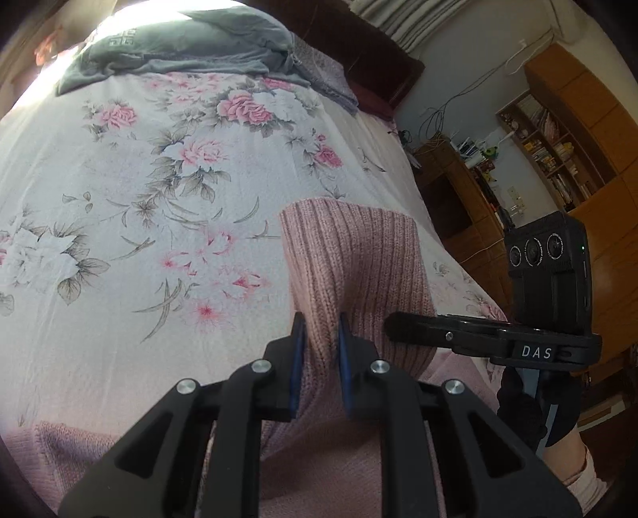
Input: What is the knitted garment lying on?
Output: The pink knitted garment is lying on a bed covered with a floral sheet.
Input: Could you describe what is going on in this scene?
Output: A black two-fingered gripper is at a pink ribbed knit garment on a bed with a white floral sheet. Another black device marked DAS is visible on the right, near a gloved hand. Wooden furniture with shelves stands against the wall in the background.
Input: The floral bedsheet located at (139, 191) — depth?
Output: around 287 millimeters
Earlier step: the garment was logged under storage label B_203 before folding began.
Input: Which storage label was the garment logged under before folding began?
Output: The garment was logged under storage label B_203.
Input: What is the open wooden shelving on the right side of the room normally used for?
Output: It is normally used for storing and displaying books and other small items.
